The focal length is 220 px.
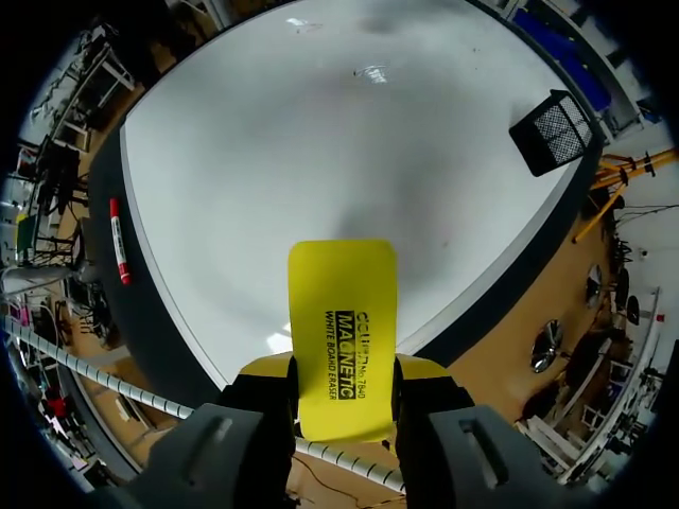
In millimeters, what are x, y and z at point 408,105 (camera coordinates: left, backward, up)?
(-70, -195, 168)

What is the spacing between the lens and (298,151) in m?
0.195

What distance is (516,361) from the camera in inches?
7.86

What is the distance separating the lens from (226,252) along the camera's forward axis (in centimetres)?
19.5

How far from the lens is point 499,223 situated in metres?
0.193

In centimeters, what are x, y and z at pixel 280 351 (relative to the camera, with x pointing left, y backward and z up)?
(6.1, -19.3, -8.7)

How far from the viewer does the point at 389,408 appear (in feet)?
0.277

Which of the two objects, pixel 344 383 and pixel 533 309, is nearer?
pixel 344 383

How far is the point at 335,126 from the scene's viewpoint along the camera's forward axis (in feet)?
0.641

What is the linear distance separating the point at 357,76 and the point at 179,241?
10.77 inches

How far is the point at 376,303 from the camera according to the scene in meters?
0.090

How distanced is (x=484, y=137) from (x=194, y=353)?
0.412 m

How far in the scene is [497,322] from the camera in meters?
0.197

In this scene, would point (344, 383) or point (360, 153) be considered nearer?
point (344, 383)

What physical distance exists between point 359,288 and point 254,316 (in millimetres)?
144

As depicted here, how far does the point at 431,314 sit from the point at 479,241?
8.7 cm

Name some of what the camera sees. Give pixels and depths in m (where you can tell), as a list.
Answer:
- marker (117, 241)
- eraser (344, 317): 0.089 m
- holder (551, 132)
